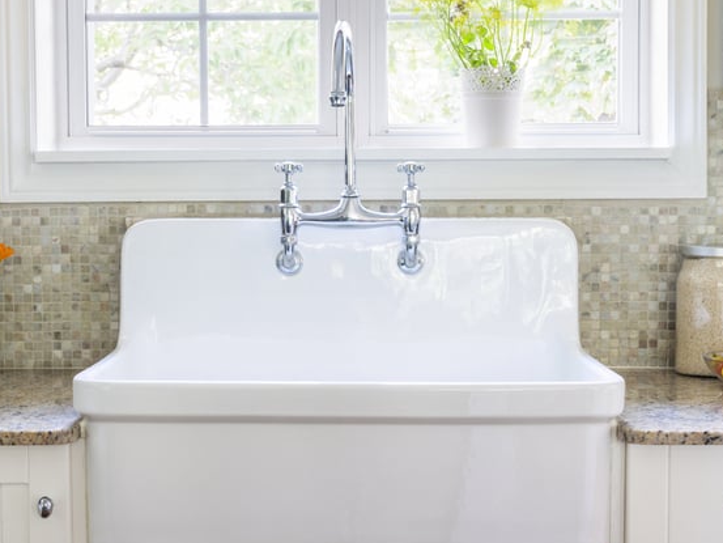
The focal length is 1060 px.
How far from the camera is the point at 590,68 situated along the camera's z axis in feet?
7.39

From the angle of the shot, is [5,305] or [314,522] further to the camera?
[5,305]

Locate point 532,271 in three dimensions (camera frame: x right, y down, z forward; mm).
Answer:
(330, 0, 2041)

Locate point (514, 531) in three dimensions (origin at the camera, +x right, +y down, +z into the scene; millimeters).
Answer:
(230, 391, 1593)

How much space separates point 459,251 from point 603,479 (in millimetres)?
592

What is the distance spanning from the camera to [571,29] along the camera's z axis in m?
2.24

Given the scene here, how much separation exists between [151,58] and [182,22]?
4.0 inches

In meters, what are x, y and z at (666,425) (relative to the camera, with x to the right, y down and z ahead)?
(0.46, 0.23, 1.60)

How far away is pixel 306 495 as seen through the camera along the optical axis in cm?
158

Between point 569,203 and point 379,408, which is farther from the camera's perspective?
point 569,203

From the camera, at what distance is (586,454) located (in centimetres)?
158

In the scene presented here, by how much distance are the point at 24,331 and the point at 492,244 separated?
0.96 meters

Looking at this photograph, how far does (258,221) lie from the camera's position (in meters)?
2.05

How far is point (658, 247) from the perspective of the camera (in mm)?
2129

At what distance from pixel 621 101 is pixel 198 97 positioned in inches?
35.4

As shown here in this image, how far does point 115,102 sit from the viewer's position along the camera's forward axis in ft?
7.39

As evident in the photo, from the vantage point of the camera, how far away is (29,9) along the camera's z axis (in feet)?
6.88

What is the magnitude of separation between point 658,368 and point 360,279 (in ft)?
2.08

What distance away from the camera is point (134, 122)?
2.26 metres

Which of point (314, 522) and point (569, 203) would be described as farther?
point (569, 203)

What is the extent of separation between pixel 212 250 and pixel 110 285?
244 millimetres
